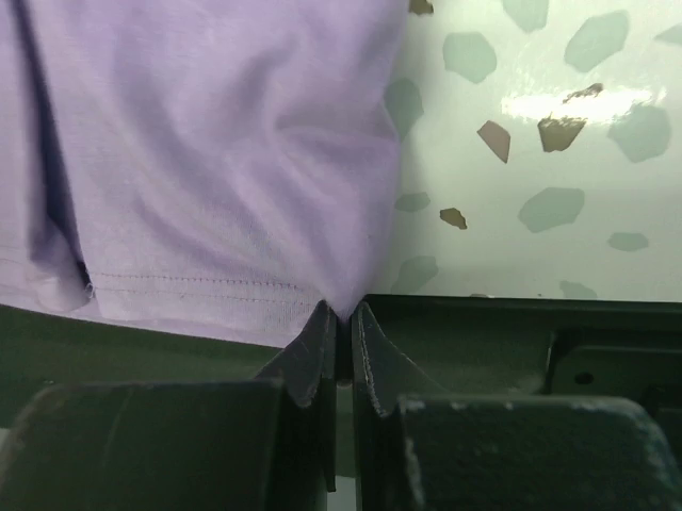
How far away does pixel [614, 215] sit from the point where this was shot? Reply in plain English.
Somewhere near 129 millimeters.

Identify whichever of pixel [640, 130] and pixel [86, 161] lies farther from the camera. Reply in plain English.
That would be pixel [86, 161].

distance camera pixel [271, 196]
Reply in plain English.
Its depth is about 159 millimeters.

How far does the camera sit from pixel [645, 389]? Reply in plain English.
Maybe 145 millimeters.

